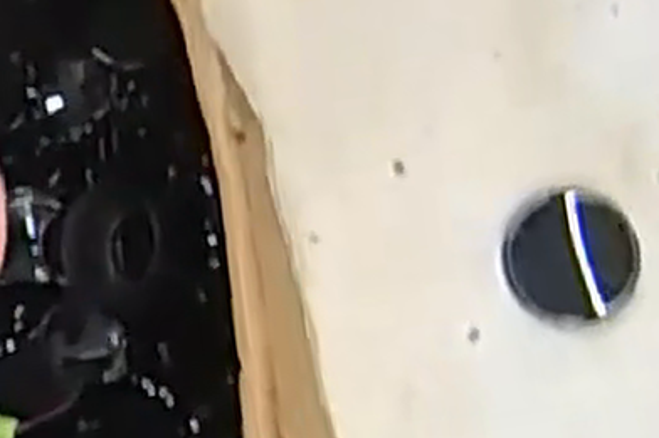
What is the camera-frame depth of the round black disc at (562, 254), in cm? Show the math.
Edge pixels: (500, 254), (640, 254)
Actual size parallel to the image plane ≈ 4.0 cm
Apparent size = 640 - 500 = 140 px
Focal length ≈ 1300 px
Depth = focal length · actual size / apparent size = 1300 · 4.0 / 140 = 37.1 cm
